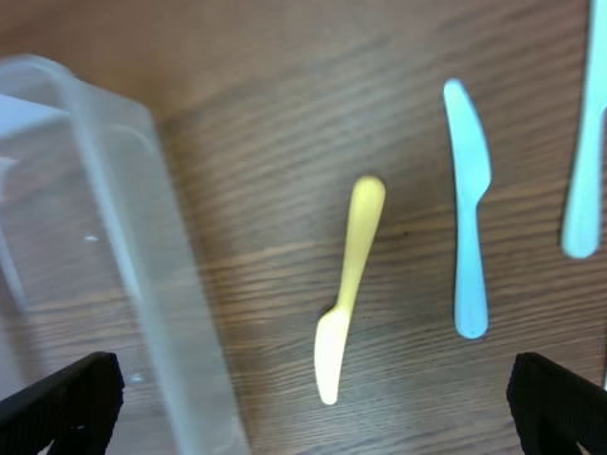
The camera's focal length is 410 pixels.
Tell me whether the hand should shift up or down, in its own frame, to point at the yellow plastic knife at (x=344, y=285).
Down.
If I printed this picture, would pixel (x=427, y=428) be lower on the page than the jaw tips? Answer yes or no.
Yes.
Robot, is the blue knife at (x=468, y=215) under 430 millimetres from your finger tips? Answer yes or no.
Yes.
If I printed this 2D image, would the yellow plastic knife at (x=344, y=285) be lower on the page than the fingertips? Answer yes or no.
No.
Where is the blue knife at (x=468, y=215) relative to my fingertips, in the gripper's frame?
Right: 107 millimetres / down: 37 millimetres / forward: 184 millimetres.
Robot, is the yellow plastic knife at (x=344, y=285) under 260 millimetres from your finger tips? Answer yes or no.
Yes.
